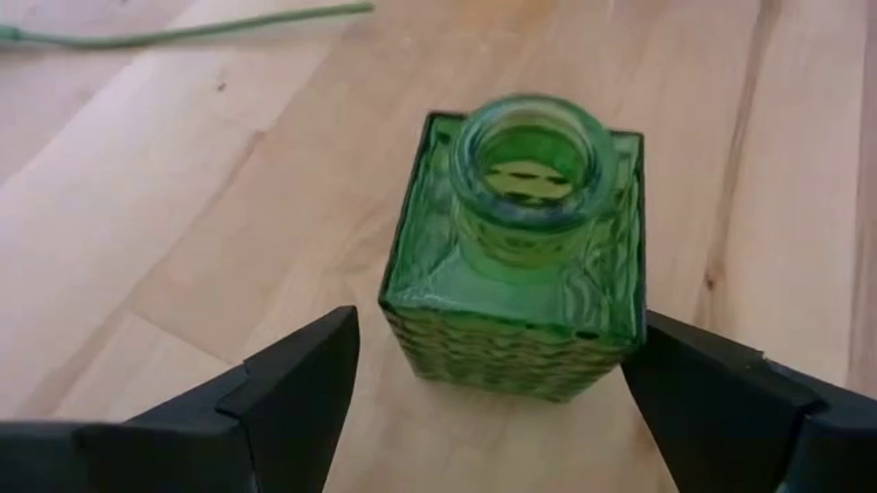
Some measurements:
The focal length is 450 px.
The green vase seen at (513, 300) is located 2.5 cm from the end effector's fingertips.
